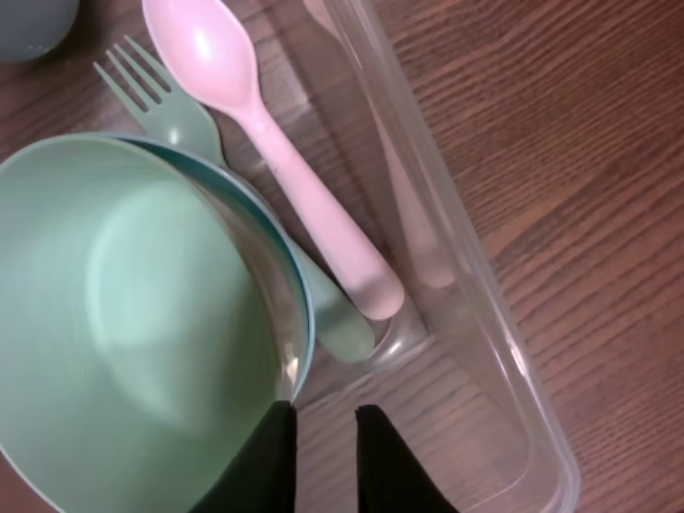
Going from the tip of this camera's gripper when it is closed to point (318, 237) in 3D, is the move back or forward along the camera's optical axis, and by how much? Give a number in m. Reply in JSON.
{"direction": "forward", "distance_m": 0.098}

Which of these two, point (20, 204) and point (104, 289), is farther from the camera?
point (104, 289)

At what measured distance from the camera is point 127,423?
0.555ft

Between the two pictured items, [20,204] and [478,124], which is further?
[478,124]

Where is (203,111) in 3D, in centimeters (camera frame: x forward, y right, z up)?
(18.1, -5.5, 5.7)

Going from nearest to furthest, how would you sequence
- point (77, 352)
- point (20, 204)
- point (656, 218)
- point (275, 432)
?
1. point (275, 432)
2. point (20, 204)
3. point (77, 352)
4. point (656, 218)

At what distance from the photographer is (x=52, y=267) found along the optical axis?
0.528ft

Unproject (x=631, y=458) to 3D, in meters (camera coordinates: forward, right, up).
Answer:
(0.245, 0.153, -0.106)

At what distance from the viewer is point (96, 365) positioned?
0.564 feet

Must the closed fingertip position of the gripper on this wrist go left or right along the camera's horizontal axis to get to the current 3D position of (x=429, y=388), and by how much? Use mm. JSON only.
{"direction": "right", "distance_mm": 46}

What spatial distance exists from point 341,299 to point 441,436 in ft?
0.303

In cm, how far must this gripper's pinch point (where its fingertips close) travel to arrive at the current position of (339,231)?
10.7

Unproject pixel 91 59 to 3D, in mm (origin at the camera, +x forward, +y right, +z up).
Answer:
(179, -99, 78)

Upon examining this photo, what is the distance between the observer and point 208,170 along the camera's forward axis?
0.436 feet

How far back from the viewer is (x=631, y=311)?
0.737ft

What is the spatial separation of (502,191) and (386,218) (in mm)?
52

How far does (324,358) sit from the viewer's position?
8.58 inches

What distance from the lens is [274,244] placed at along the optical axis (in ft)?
0.464

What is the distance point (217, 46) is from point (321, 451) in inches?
7.43

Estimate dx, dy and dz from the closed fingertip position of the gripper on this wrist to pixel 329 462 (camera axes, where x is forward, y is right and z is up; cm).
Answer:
(13.7, -0.3, -7.0)

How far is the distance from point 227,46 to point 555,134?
14.0 centimetres

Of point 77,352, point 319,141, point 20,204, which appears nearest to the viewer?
point 20,204

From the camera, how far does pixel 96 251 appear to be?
0.556 feet

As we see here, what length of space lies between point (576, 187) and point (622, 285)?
0.178 feet

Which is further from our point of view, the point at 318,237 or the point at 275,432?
the point at 318,237

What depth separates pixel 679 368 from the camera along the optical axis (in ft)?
0.768

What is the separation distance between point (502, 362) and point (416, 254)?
7.1 cm
